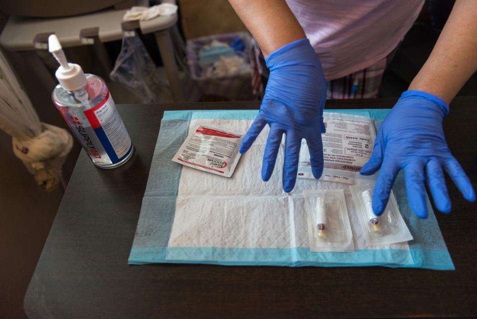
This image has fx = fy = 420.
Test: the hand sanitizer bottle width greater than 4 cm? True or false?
true

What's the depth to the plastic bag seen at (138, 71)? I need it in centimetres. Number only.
118.4

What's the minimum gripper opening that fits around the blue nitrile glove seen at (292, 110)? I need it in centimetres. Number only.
9.0

